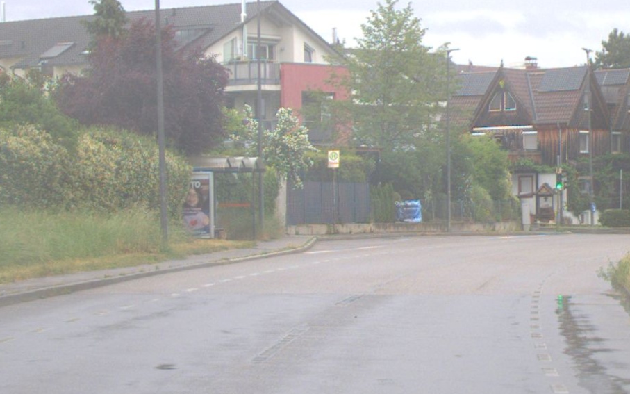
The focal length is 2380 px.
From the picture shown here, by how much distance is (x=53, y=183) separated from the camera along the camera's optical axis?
5705 cm

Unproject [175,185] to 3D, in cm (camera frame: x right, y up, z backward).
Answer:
(-397, 34, -6797)

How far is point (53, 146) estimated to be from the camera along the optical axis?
57.0m

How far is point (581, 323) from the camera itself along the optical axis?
29635 mm

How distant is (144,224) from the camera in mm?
54529

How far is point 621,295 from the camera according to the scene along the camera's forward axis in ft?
128

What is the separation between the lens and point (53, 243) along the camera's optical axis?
4418cm

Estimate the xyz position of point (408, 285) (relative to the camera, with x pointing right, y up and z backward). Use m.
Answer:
(1.66, -1.55, -42.08)

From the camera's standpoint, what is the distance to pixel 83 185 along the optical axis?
5868 cm

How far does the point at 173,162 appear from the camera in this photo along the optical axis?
6722 centimetres

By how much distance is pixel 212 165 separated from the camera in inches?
2826
